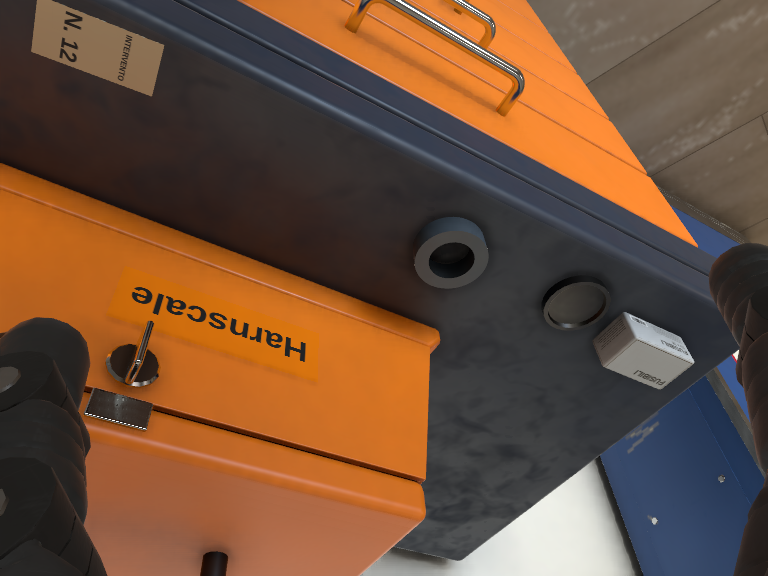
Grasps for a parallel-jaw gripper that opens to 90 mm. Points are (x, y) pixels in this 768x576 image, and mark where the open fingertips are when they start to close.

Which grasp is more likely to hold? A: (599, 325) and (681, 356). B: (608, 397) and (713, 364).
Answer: A

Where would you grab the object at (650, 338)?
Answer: [[586, 364], [693, 319]]

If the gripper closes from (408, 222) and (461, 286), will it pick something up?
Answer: Yes

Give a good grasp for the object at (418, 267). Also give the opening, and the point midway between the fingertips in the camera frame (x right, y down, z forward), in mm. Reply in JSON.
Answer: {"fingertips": [[399, 248], [498, 236]], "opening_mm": 65, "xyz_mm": [43, -30, 416]}

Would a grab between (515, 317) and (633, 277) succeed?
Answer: Yes

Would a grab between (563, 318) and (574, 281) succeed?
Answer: No

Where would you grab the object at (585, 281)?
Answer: [[528, 317], [622, 282]]

